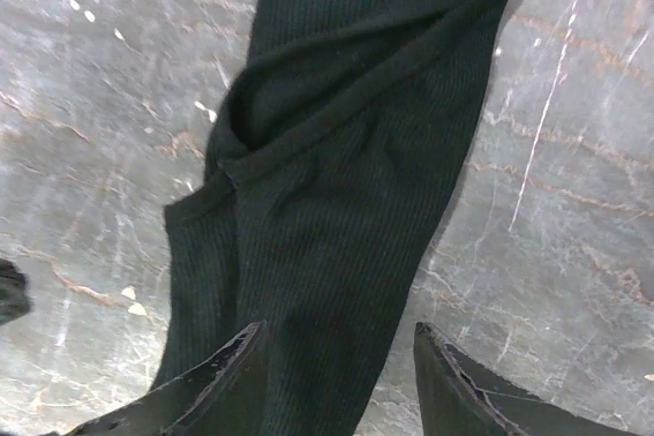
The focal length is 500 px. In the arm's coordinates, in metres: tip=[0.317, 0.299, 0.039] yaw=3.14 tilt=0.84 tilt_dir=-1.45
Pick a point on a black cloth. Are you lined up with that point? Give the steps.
Black cloth: pixel (303, 227)
Where the gripper would land, going straight down: (346, 326)
Offset right in the image ≈ -0.013 m
Offset up in the image ≈ 0.031 m
Image right, in the arm's axes = (cos(yaw), sin(yaw)) = (cos(3.14), sin(3.14)) = (-1.000, 0.002)
Image up, in the arm's axes = (-sin(yaw), cos(yaw)) = (-0.002, -1.000)
Move = offset right * image right + offset up * image up = -0.013 * (-1.000, 0.002) + 0.031 * (-0.002, -1.000) = (0.013, -0.031) m
Goal = tip + move = (0.317, 0.299) + (0.013, -0.031) = (0.330, 0.268) m
Length of the move = sqrt(0.013^2 + (-0.031)^2) = 0.034 m
Lined up (within 0.02 m)? 0.034 >= 0.02, so no
